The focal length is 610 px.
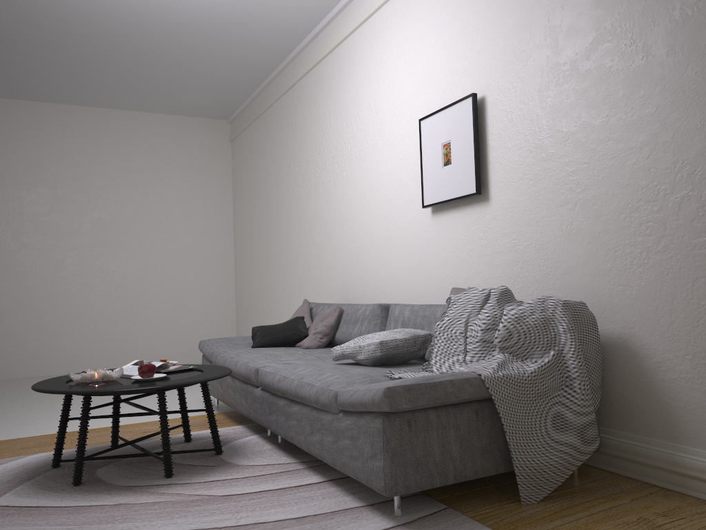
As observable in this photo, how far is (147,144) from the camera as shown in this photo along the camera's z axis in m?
7.76

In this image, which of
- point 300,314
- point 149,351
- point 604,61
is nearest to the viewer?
point 604,61

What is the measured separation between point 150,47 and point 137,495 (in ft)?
14.9

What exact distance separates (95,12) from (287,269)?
2.86m

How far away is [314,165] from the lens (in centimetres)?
568

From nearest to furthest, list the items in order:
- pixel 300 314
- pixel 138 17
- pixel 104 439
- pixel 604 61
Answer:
pixel 604 61, pixel 104 439, pixel 300 314, pixel 138 17

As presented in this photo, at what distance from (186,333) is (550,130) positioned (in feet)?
19.9

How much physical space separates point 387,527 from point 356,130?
11.2ft

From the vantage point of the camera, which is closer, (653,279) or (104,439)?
(653,279)

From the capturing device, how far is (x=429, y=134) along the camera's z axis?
3.83 metres

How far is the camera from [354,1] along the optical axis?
16.0 feet

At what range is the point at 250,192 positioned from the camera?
749 centimetres

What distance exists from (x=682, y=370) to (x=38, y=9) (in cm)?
531

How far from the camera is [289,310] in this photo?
633 centimetres

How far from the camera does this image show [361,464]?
89.7 inches

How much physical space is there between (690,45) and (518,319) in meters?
1.24

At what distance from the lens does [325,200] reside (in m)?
5.46

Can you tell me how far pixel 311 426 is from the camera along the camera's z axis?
2.72 meters

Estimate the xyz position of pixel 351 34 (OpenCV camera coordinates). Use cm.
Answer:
(-21, -187, 493)

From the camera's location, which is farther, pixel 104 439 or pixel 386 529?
pixel 104 439

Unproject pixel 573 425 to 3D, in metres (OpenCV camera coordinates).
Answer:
(0.76, 0.62, 2.38)

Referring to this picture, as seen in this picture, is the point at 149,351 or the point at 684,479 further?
the point at 149,351

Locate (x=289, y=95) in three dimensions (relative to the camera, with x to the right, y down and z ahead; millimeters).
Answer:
(-893, -1732, 6225)
